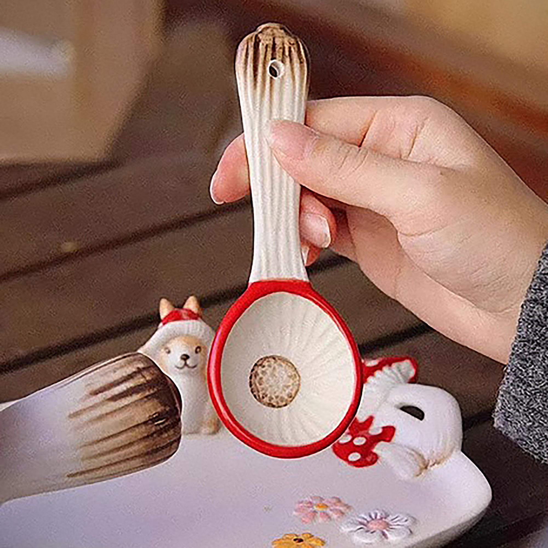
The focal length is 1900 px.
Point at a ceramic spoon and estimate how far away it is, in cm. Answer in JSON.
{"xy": [280, 306], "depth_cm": 63.8}
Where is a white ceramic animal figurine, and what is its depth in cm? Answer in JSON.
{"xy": [185, 361], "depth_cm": 70.2}
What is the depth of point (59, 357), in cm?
75.2
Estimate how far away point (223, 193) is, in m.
0.671
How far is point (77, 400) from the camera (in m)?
0.635
